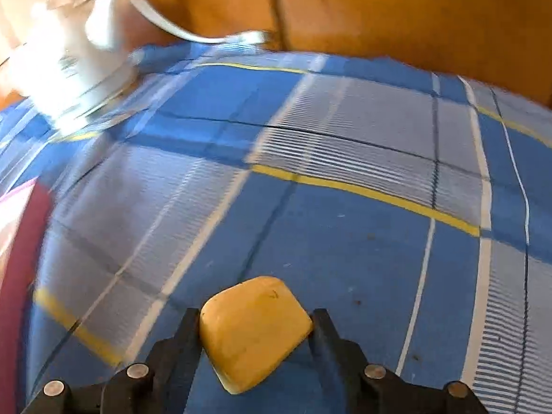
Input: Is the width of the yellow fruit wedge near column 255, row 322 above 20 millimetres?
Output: yes
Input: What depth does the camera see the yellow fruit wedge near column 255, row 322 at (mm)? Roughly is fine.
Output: 106 millimetres
